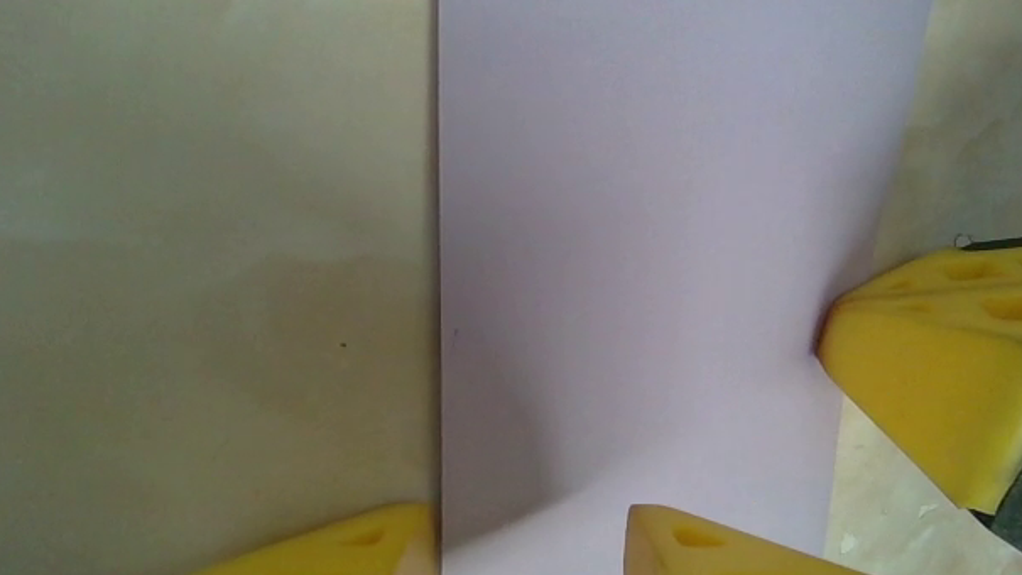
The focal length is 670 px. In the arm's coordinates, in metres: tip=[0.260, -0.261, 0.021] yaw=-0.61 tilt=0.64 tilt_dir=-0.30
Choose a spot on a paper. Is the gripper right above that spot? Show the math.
Paper: at (676, 76)
Spot straight below the gripper: (500, 509)
Error right in the image ≈ 0.029 m
Error up in the image ≈ 0.063 m
Image right, in the arm's axes = (cos(yaw), sin(yaw)) = (cos(-0.61), sin(-0.61)) = (0.820, -0.573)
Image up, in the arm's axes = (-sin(yaw), cos(yaw)) = (0.573, 0.820)
Move = error right × image right + error up × image up = 0.029 × (0.820, -0.573) + 0.063 × (0.573, 0.820) = (0.060, 0.035) m
Target = tip + move = (0.260, -0.261) + (0.060, 0.035) = (0.320, -0.226) m
Distance to move = √(0.060² + 0.035²) = 0.069 m
Lined up (within 0.02 m)? 0.069 ≥ 0.02, so no
